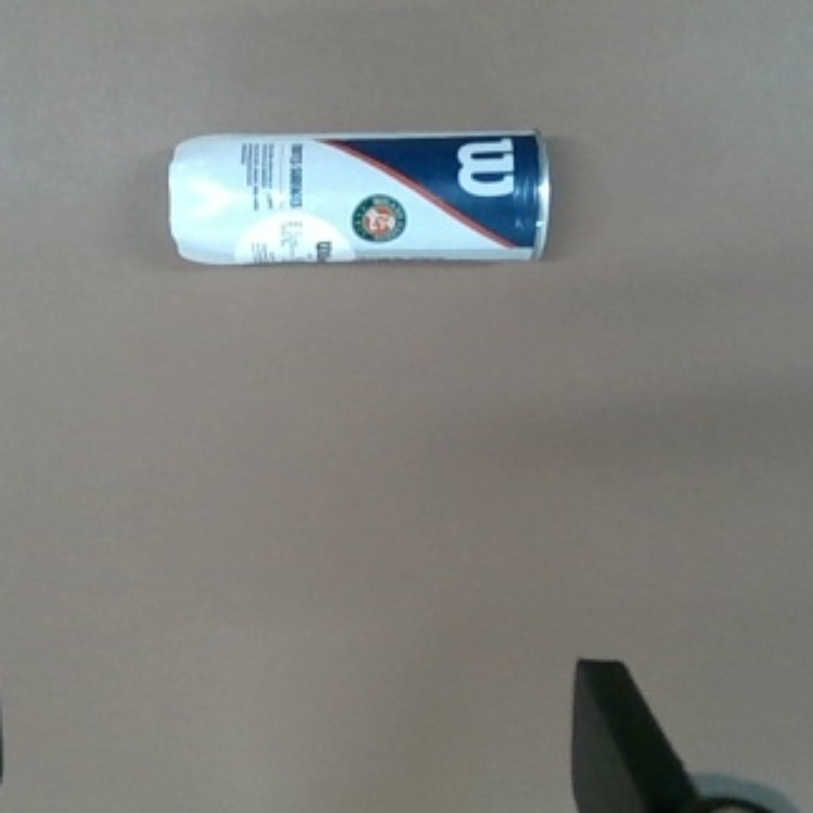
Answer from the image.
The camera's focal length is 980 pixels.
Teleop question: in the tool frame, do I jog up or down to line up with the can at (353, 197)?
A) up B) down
A)
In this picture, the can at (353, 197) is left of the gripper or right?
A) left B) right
B)
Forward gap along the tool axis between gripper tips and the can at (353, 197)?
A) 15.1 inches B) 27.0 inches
A)
